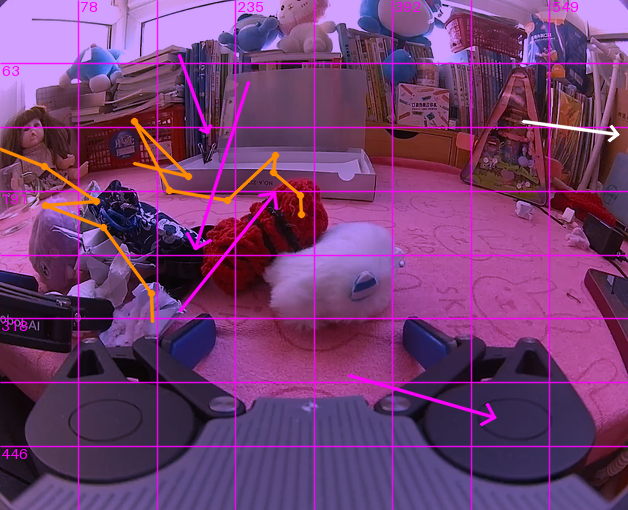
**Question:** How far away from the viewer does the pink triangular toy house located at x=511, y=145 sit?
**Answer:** 421mm

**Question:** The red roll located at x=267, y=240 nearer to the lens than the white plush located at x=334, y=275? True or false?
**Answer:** false

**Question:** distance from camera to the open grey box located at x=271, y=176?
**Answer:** 354mm

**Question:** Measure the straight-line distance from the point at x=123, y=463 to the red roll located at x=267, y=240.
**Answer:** 148mm

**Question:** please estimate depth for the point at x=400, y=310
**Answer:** 173mm

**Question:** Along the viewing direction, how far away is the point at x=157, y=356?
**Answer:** 73mm

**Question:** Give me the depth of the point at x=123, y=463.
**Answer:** 33mm

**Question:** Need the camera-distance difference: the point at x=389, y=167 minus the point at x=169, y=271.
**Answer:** 393mm

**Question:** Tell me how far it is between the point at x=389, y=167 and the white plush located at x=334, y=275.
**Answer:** 490mm

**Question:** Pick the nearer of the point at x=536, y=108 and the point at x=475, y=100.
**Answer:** the point at x=536, y=108

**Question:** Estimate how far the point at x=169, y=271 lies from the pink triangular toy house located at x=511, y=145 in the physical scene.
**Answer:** 561mm

